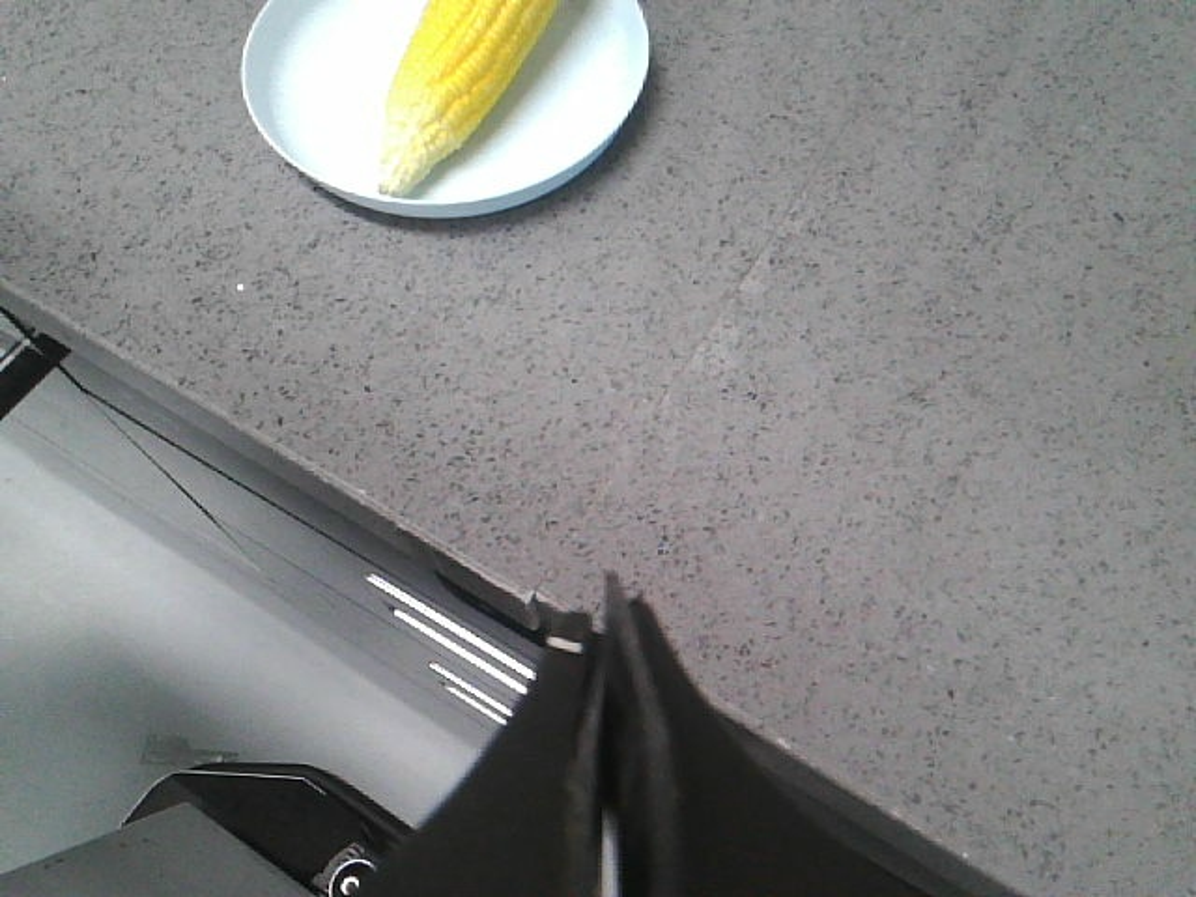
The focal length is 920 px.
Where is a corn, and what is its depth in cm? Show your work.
Location: (468, 51)
Endpoints: (403, 54), (490, 109)
Size in the image = √((490 - 403)² + (109 - 54)²) = 103 px
Actual size ≈ 4.3 cm
Distance from the camera = focal length × actual size / size in the image = 920 × 4.3 / 103 = 38.4 cm
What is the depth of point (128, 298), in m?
0.38
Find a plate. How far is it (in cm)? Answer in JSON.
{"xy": [322, 56], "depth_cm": 44.0}
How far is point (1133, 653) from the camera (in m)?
0.31
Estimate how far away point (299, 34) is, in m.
0.44
